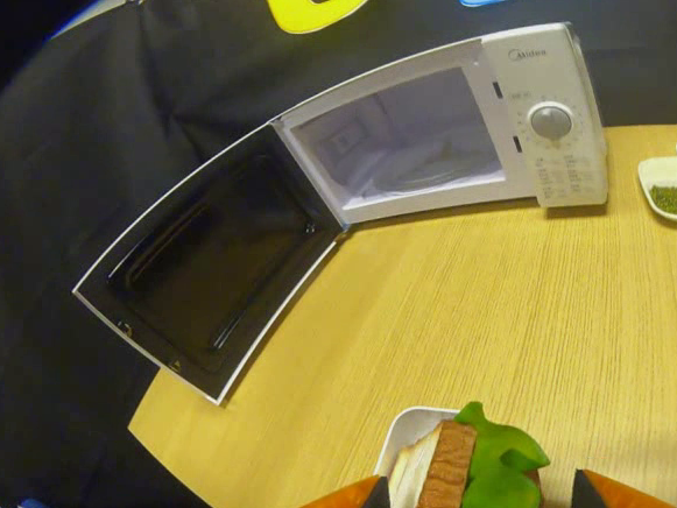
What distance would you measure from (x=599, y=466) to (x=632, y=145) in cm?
53.2

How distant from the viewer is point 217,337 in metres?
0.44

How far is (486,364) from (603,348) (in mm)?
95

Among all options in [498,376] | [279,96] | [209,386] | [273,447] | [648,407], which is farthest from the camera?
[279,96]

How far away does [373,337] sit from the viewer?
36.5 cm

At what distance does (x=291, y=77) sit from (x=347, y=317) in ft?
2.34

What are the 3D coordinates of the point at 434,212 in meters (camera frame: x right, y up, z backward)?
(0.129, 0.067, -0.507)

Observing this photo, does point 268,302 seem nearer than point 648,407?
No

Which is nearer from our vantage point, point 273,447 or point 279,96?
point 273,447

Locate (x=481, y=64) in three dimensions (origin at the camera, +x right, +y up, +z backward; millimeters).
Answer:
(120, 229, -322)

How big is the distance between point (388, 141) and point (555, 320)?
35.3cm

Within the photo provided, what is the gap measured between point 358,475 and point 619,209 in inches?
16.01

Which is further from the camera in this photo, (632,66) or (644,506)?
(632,66)

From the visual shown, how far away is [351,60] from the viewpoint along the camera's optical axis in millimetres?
731

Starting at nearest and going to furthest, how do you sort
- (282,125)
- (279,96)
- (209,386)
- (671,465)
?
(671,465), (209,386), (282,125), (279,96)

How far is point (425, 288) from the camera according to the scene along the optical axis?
1.260ft

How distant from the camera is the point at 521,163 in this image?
380mm

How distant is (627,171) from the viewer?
374mm

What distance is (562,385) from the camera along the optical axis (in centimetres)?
21.2

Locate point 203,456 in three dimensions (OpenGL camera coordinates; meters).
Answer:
(-0.186, -0.247, -0.370)

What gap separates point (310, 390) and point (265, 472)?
0.346ft

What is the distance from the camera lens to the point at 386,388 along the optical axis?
30.3 cm

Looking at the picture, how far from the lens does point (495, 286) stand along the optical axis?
1.085 ft
